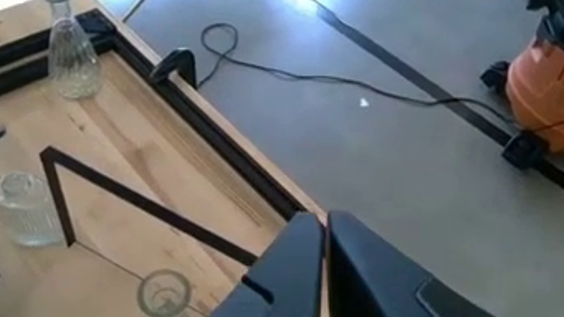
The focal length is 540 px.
Depth of point column 232, row 27 from the viewer?
Answer: 2.3 m
How far does the camera sit from point column 295, row 32?
Answer: 2.3 m
Using depth, how far is point column 232, row 27 from point column 105, row 243?
Answer: 1.9 m
If you measured straight from point column 449, row 123 to point column 295, row 32 with a ruler, what would you get?
Answer: 0.8 m
what's the gap in depth from point column 105, row 243 to point column 449, row 123
Answer: 1.4 m
How much farther from the camera is point column 455, row 114 than point column 114, row 250?
Answer: 1.5 m
At what distance from the camera does point column 174, row 198 appear?
Answer: 0.6 m
